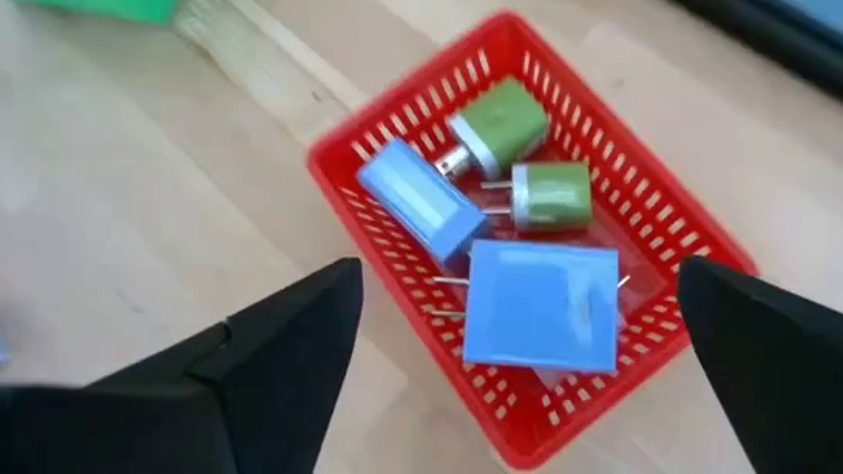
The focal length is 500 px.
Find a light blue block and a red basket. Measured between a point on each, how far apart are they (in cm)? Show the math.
Light blue block: pixel (541, 314), depth ≈ 18.4 cm
Red basket: pixel (655, 224), depth ≈ 21.7 cm
Difference across the image ≈ 6.2 cm
Depth difference = 21.7 − 18.4 = 3.3 cm
Total distance = √(difference across the image² + depth difference²) = √(6.2² + 3.3²) = 7.0 cm
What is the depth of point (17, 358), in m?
0.264
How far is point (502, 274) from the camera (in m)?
0.189
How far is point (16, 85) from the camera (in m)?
0.315
